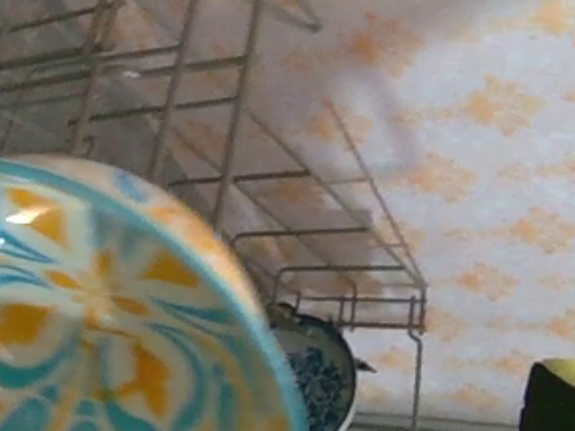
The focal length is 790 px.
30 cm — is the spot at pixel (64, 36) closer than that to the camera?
no
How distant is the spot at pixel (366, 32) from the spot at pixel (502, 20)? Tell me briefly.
About 9.0 cm.
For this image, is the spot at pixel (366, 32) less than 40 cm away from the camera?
no
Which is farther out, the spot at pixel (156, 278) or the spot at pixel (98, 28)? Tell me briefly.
Probably the spot at pixel (98, 28).
